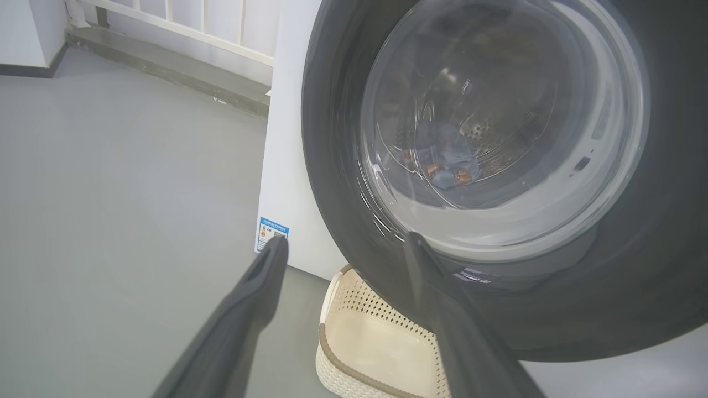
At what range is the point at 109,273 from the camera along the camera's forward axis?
521 mm

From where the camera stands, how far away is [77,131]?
0.81 meters

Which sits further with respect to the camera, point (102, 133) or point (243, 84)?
point (243, 84)

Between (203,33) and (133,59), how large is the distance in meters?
0.36

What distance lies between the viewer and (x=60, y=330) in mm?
419

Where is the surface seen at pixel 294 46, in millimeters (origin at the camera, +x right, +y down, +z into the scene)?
(-89, -239, 381)

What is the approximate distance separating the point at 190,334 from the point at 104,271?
23.3cm

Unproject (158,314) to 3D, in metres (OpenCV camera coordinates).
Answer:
(-0.372, 0.193, 0.492)

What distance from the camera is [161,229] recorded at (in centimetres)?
64.3

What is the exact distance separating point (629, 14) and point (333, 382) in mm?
624

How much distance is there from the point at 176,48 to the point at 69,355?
146.9cm

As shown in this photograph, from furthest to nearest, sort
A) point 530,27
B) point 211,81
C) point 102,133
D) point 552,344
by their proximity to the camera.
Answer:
point 211,81, point 102,133, point 530,27, point 552,344

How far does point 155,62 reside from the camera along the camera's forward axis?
119.5 centimetres

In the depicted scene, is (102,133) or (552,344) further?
(102,133)

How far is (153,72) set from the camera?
3.996ft

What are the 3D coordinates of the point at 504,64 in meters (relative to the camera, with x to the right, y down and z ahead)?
(0.204, -0.205, 0.366)

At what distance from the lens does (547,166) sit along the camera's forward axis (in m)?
0.42

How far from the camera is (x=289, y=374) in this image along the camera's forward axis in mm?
483

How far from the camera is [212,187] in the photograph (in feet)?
2.68

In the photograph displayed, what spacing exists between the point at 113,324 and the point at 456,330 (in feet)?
2.04

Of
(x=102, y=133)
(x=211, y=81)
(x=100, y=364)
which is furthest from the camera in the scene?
(x=211, y=81)

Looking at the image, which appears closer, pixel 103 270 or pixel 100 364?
pixel 100 364

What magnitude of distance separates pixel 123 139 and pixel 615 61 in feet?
3.98
